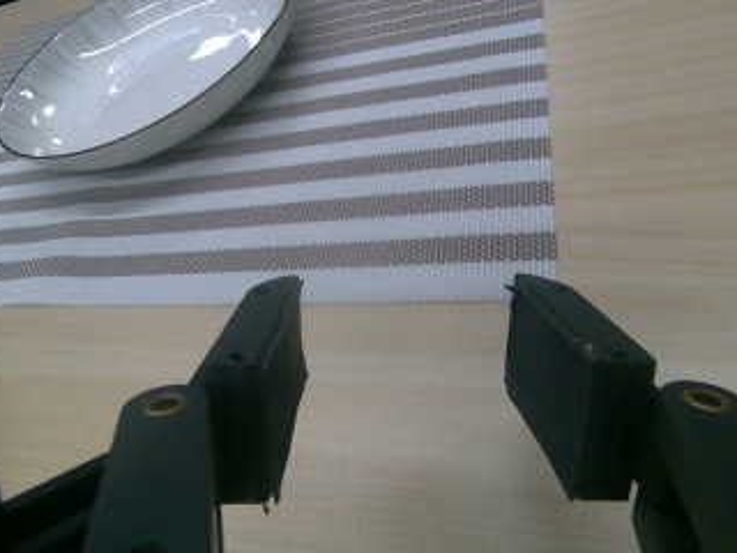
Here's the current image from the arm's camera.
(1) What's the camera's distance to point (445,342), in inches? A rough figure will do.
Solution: The depth is 6 in.
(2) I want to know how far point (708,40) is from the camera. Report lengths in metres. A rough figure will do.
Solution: Estimated at 0.20 m.
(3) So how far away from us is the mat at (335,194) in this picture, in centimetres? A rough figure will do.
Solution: 21 cm or so.
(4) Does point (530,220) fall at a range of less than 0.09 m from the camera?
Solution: No.
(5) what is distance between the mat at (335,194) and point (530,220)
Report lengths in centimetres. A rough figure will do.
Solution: Approximately 8 cm.
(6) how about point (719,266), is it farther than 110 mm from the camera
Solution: Yes.
